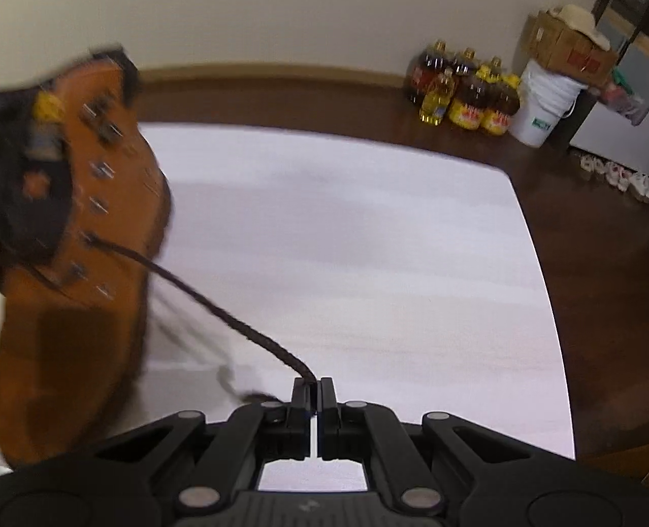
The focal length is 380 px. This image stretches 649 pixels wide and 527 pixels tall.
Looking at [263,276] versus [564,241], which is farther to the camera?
[564,241]

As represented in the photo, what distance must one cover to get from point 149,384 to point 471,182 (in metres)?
0.342

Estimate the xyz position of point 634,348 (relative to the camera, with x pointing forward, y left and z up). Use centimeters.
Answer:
(105.9, -118.5, -28.5)

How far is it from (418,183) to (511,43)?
1.630m

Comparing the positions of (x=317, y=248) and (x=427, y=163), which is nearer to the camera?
(x=317, y=248)

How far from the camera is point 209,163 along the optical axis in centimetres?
31.9

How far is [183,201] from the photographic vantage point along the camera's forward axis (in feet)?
0.956

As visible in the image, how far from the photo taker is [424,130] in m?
1.484

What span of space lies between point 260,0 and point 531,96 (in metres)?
1.227

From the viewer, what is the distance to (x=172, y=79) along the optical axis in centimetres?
148.7

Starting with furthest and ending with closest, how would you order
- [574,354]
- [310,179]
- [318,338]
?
1. [574,354]
2. [310,179]
3. [318,338]

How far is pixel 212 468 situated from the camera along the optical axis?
0.185ft

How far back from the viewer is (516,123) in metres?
1.549

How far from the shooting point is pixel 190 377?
218 mm

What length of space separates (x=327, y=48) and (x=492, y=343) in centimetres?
158.0

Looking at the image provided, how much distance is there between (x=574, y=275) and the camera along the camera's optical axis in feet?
3.887

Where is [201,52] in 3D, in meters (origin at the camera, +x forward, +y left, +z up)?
(1.422, 0.523, 0.942)

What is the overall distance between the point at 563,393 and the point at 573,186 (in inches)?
65.23

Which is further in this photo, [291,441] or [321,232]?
[321,232]

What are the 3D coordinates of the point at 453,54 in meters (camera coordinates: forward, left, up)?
(1.411, -0.563, 0.928)

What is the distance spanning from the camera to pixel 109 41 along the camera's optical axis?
126.3 centimetres

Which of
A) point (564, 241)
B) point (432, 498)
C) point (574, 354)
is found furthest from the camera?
point (564, 241)

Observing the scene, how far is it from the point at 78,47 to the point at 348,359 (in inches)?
72.20
